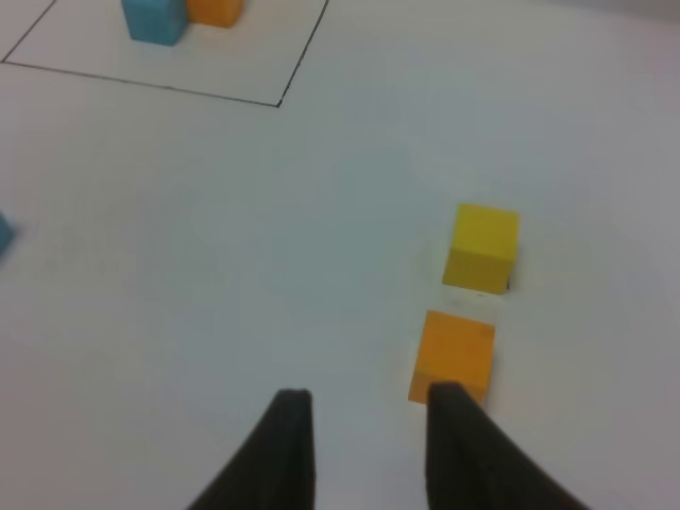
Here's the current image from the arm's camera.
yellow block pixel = (483, 248)
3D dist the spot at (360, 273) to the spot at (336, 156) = 12 cm
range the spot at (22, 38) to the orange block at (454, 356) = 53 cm
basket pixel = not in view
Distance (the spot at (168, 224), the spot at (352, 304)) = 15 cm
